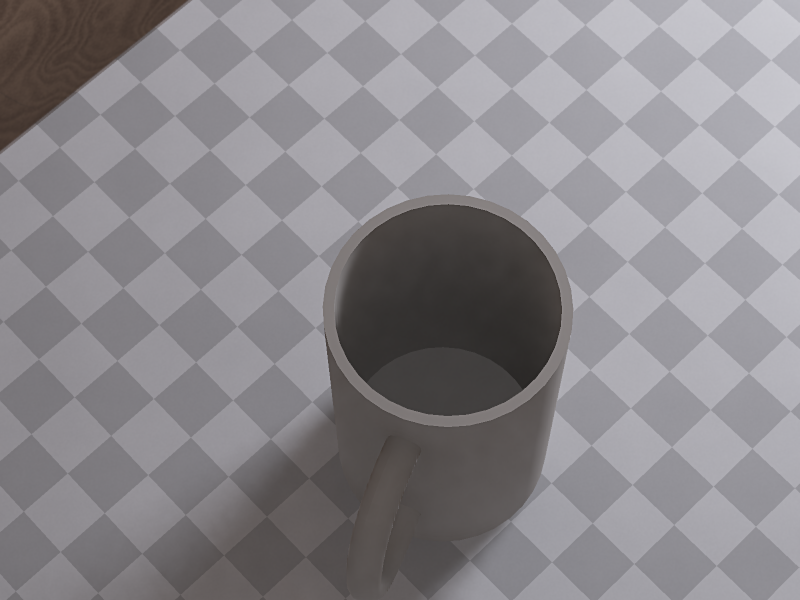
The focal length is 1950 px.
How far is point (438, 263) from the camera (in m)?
0.566
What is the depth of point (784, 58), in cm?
67.4
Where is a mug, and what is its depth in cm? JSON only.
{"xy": [442, 348], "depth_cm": 63.0}
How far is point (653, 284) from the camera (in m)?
0.642
